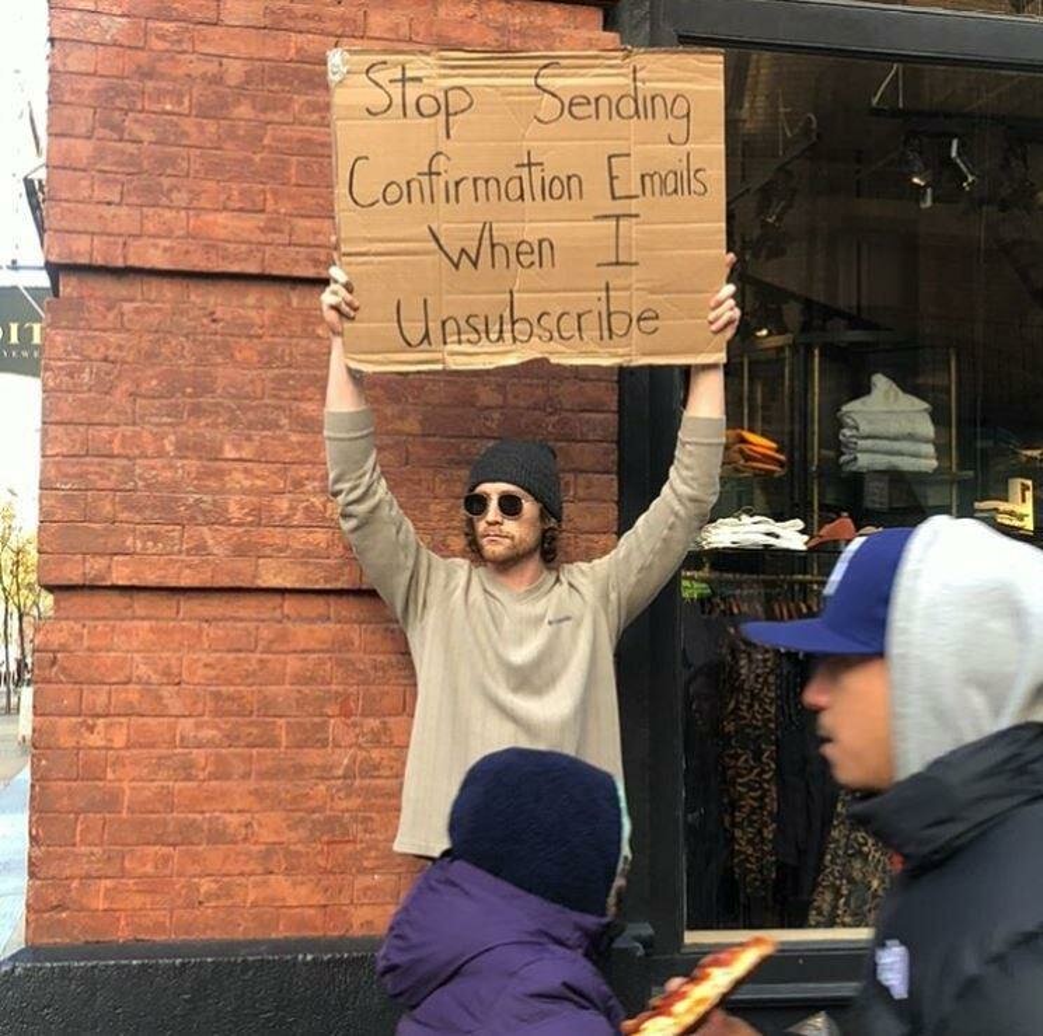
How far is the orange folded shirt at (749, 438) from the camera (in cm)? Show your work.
Endpoints: (726, 440), (778, 444)
True span ≈ 24.8 cm
Apparent span = √((778 − 726)² + (444 − 440)²) = 52 px
Focal length ≈ 1240 px
Depth = focal length × true span / apparent span = 1240 × 24.8 / 52 = 591.4 cm
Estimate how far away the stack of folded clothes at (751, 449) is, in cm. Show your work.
Endpoints: (724, 456), (786, 457)
True span ≈ 29.1 cm
Apparent span = √((786 − 724)² + (457 − 456)²) = 62 px
Depth = focal length × true span / apparent span = 1240 × 29.1 / 62 = 582.0 cm
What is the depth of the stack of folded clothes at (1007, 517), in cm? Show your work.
Endpoints: (974, 503), (1034, 531)
True span ≈ 33.9 cm
Apparent span = √((1034 − 974)² + (531 − 503)²) = 66 px
Depth = focal length × true span / apparent span = 1240 × 33.9 / 66 = 636.9 cm
